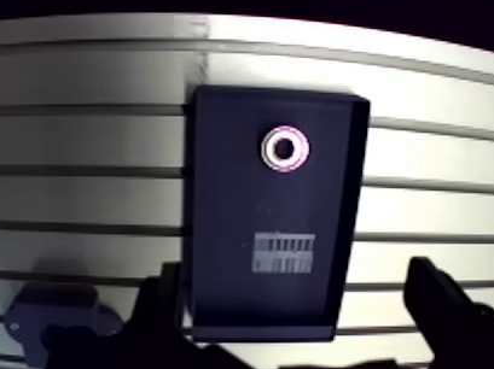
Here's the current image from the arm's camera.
Suppose the image is mirrored top-to-bottom; is the housing then positioned lower in it than the bearing?
a: yes
b: no
b
Would you be wrong to say the housing is in neither the centre nor the left of the picture?
a: no
b: yes
b
If this image were displayed mirrored, would the housing show up on the left or right half?
a: right
b: left
a
